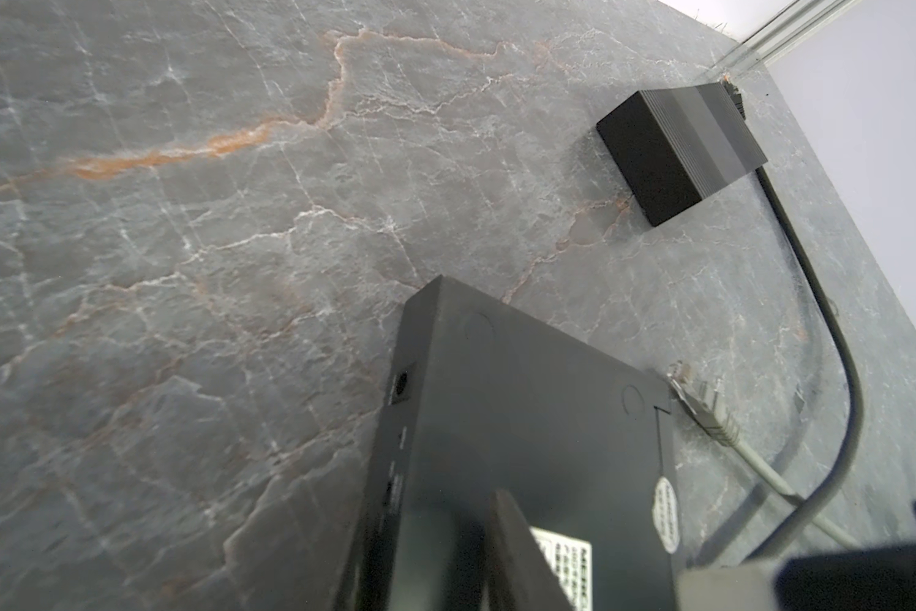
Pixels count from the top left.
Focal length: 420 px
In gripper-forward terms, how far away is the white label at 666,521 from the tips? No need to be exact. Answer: approximately 2 centimeters
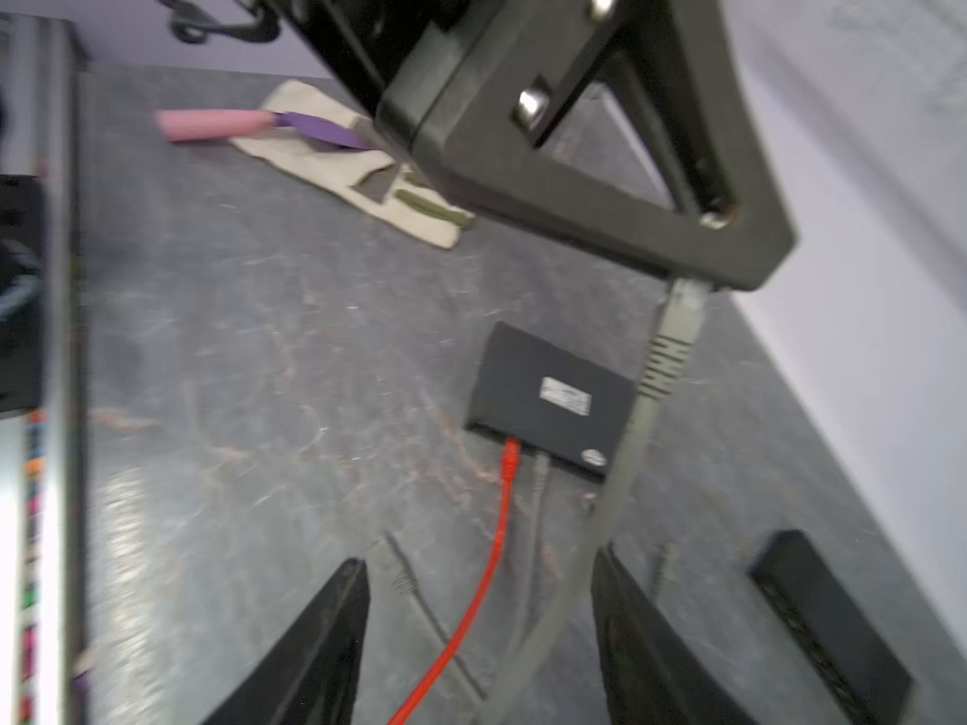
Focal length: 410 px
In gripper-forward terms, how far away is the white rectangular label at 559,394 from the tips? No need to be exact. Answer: approximately 26 centimeters
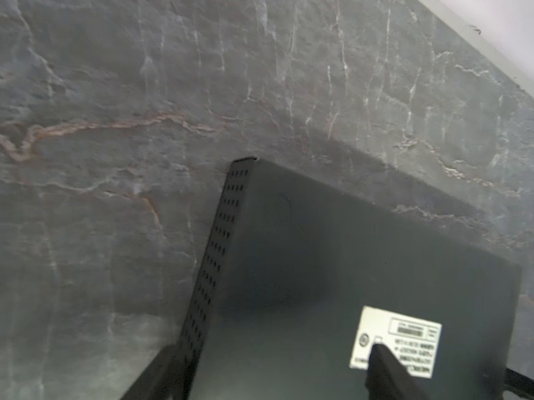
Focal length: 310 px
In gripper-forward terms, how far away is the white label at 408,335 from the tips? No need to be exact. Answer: approximately 3 centimeters
